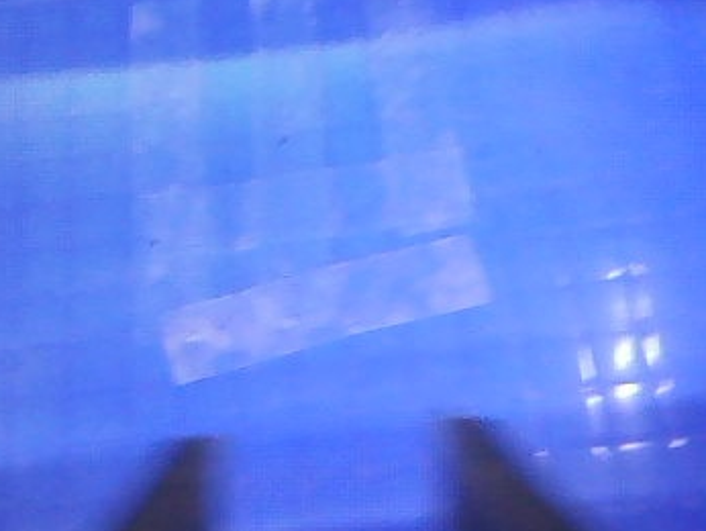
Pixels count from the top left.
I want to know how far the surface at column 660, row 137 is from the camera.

41.3 cm

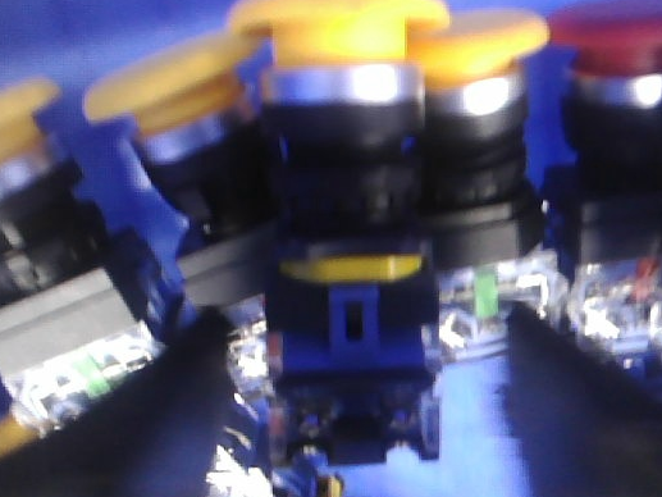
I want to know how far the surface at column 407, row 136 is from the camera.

10.4 cm

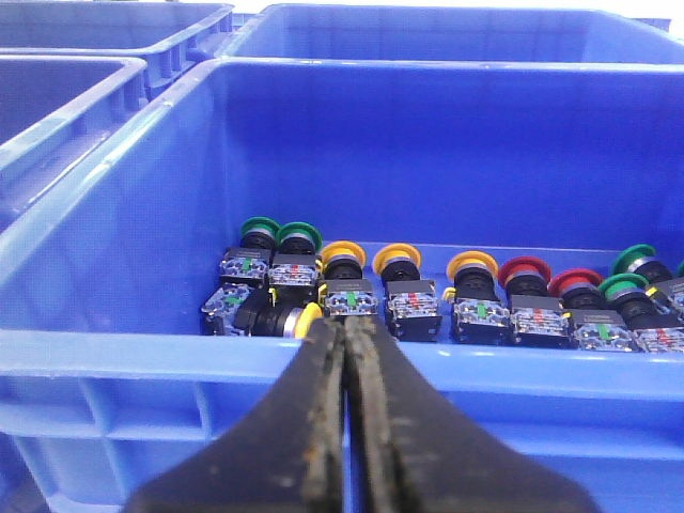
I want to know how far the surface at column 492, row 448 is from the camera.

7.0 cm

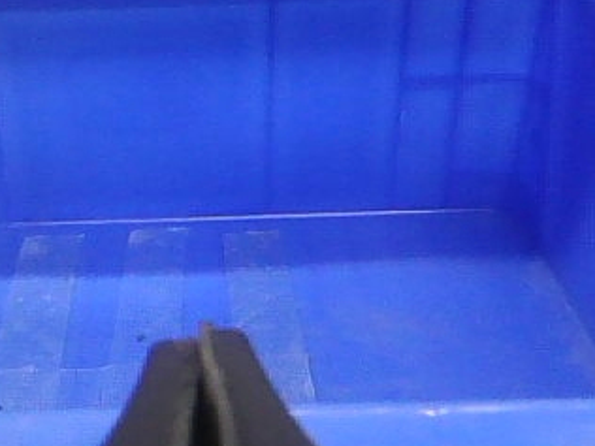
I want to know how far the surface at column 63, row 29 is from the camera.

42.2 cm

